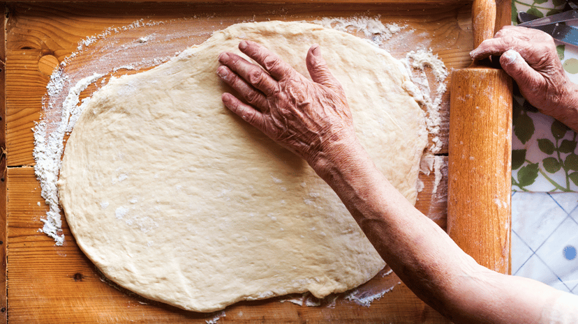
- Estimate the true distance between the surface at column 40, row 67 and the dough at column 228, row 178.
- ~11.5 in
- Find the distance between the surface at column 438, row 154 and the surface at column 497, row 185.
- ~3.5 in
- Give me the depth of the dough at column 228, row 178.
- ~19.2 in
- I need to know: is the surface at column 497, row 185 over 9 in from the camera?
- yes
